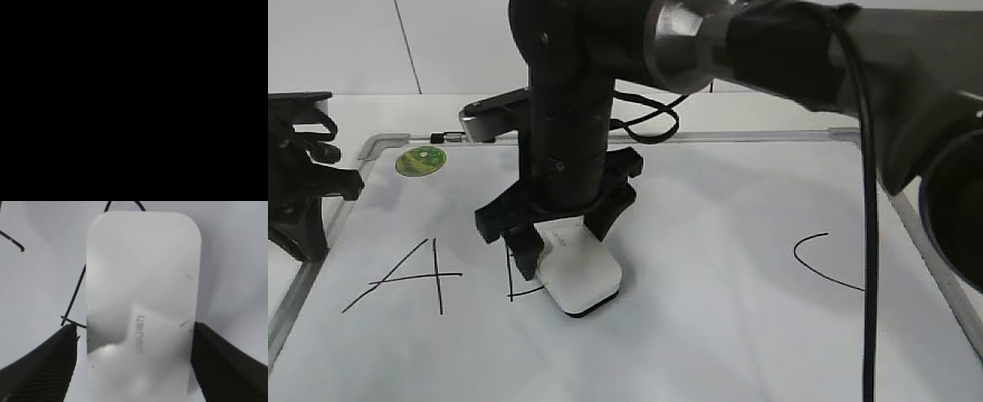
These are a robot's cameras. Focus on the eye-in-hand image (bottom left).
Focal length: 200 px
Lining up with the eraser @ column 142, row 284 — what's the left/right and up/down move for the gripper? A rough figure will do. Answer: 1 centimetre to the right, 3 centimetres up
